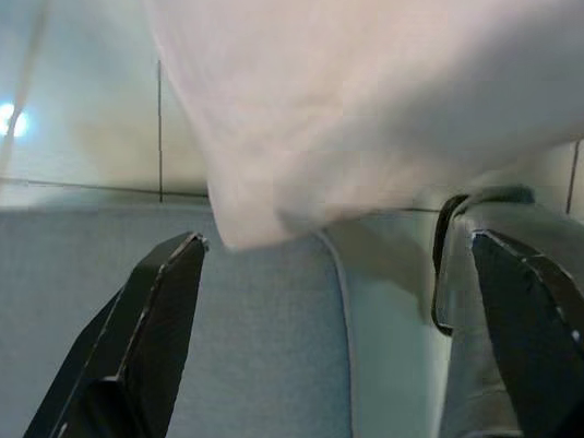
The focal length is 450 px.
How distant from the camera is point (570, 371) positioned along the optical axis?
0.236 ft

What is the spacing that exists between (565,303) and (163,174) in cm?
73.0

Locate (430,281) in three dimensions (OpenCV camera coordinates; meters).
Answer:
(0.196, 0.088, 0.625)

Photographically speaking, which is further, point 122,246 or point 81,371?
point 122,246

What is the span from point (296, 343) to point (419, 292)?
34.0 cm

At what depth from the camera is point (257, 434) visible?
33.8 cm

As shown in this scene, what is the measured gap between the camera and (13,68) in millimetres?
800

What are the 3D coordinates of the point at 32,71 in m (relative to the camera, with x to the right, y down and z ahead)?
(-0.458, -0.260, 0.790)

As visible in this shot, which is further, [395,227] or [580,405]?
[395,227]

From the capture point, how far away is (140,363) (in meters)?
0.075

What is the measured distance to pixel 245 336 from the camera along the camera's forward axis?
1.127 ft

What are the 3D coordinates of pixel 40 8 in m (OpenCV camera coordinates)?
(-0.436, -0.366, 0.773)

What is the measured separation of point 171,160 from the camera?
0.741 metres

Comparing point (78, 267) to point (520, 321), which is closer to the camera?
point (520, 321)

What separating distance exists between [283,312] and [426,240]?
0.344 meters

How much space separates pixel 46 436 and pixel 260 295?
280 mm

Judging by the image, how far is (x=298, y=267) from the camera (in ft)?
1.148

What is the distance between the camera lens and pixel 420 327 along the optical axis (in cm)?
64.0

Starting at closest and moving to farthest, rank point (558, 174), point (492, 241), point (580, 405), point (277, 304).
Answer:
1. point (580, 405)
2. point (492, 241)
3. point (277, 304)
4. point (558, 174)

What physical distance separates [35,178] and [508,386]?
2.950 feet

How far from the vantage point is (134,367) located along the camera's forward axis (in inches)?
2.89

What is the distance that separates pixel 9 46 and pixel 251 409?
2.618 ft

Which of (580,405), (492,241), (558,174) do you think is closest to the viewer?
(580,405)
